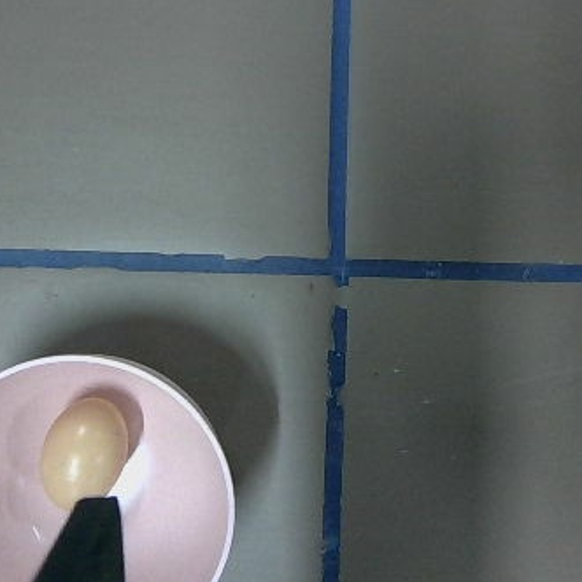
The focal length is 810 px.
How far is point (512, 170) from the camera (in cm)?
44.8
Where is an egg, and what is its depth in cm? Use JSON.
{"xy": [83, 458], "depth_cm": 42.0}
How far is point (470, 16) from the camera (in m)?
0.444
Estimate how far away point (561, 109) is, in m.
0.446
